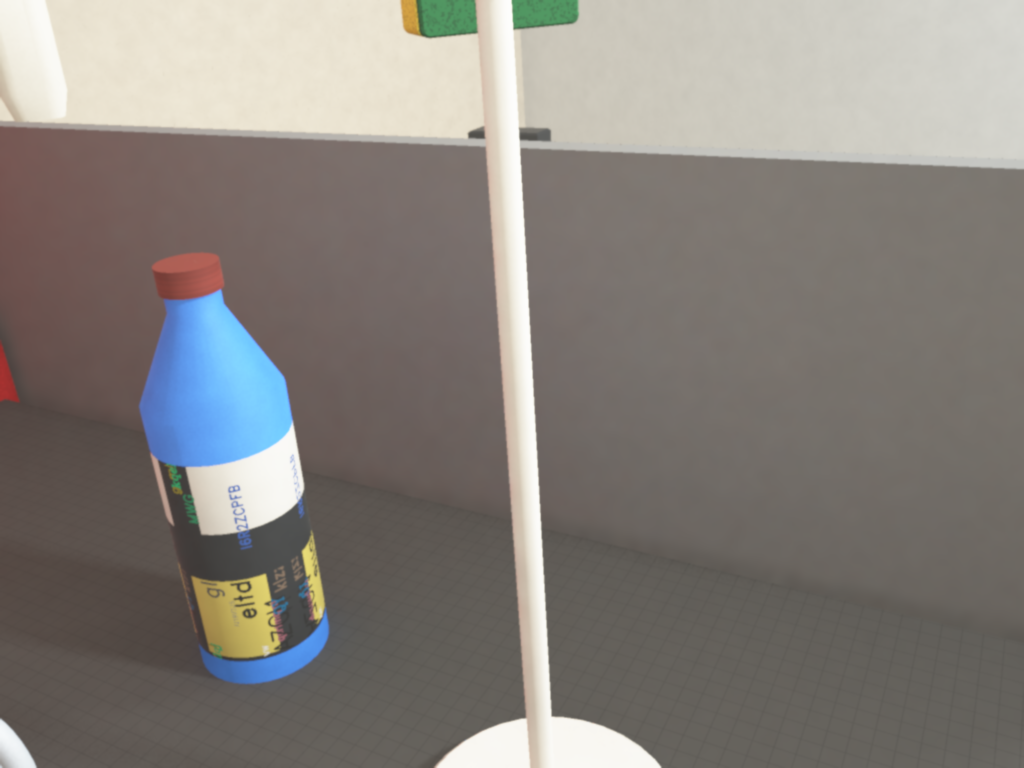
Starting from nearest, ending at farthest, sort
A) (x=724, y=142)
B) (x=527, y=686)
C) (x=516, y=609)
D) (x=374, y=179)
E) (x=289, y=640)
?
(x=527, y=686) → (x=289, y=640) → (x=516, y=609) → (x=374, y=179) → (x=724, y=142)

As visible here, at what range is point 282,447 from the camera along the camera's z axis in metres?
0.466

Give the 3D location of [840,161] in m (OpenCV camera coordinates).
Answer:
(0.159, -0.107, 0.457)

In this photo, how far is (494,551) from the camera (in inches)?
23.43

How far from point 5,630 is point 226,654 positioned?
0.159 meters

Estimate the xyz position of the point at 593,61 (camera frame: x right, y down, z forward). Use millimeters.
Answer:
(326, -1289, 3785)

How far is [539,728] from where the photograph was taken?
37.1cm

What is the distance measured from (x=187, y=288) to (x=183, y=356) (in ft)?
0.104

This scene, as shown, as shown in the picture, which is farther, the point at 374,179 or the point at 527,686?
the point at 374,179

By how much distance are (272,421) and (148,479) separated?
299 mm

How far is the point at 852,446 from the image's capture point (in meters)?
0.513

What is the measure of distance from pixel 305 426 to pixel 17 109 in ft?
1.621

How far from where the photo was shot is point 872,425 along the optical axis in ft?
1.651

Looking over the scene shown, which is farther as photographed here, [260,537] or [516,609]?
[516,609]

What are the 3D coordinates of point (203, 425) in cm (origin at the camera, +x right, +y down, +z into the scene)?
(-14.2, 1.9, 43.5)

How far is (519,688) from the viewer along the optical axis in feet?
1.589

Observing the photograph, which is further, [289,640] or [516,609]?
[516,609]

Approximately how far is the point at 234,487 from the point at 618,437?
9.37 inches

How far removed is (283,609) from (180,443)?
10.8 cm

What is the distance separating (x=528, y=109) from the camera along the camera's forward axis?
166.30 inches

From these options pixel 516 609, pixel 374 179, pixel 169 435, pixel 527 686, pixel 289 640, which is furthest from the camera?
pixel 374 179

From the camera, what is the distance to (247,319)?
27.34 inches

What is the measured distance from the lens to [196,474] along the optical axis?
0.446m
